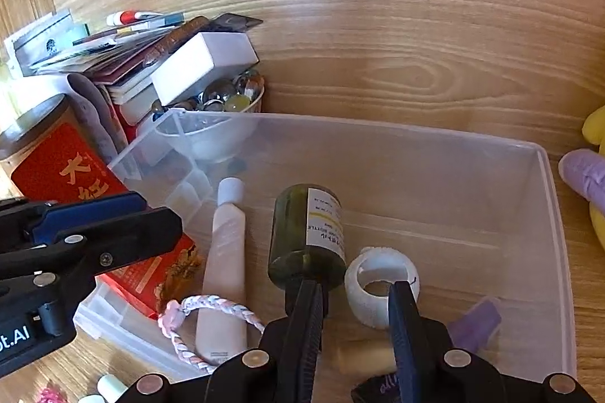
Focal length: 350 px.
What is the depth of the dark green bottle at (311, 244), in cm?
18.2
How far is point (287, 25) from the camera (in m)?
0.275
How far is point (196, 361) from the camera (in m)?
0.156
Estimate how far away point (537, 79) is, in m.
0.240
